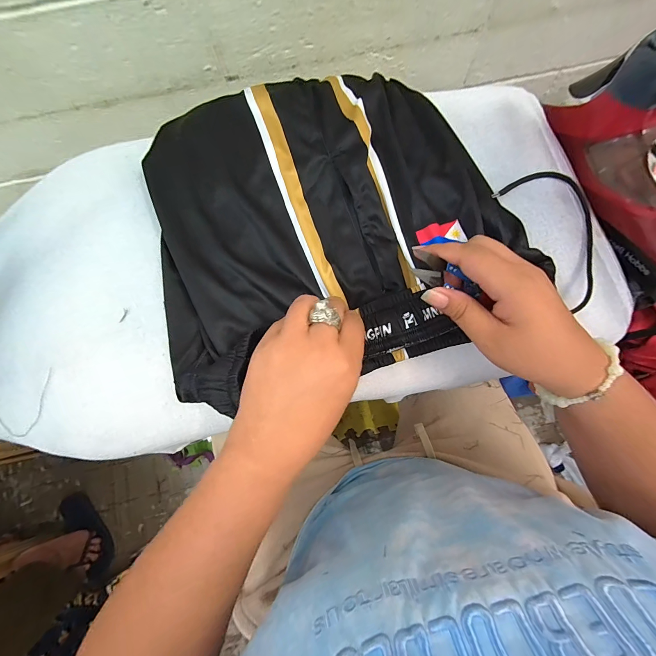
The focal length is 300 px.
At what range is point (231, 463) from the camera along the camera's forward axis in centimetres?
19.9

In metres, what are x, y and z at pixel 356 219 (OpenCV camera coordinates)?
(0.027, -0.102, 0.282)

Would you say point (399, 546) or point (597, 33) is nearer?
point (399, 546)

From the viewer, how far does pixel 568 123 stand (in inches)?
14.03

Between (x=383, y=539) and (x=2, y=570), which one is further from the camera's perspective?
(x=2, y=570)

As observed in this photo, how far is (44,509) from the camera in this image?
36.32 inches

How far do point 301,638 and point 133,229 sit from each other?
349 millimetres

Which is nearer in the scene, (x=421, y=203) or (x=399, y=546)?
(x=399, y=546)

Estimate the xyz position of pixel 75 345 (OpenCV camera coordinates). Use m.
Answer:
(-0.238, 0.016, 0.284)

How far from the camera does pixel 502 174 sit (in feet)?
1.044

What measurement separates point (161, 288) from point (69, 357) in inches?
4.19

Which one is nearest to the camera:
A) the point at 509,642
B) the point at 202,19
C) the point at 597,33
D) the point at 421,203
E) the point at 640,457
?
the point at 509,642

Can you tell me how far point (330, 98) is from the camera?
303 millimetres

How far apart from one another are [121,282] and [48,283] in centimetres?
8.7

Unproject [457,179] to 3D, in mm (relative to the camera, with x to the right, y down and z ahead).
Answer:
(123, -141, 286)

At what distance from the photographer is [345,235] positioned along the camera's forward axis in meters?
0.283

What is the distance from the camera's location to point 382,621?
0.143 m

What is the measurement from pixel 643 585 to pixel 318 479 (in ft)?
1.091

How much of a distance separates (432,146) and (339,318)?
8.59 inches

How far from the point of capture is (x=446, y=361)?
289mm

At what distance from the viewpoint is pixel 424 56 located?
0.483 metres

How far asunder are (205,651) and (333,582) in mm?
115

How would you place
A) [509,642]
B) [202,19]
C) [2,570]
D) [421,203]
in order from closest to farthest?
[509,642] < [421,203] < [202,19] < [2,570]
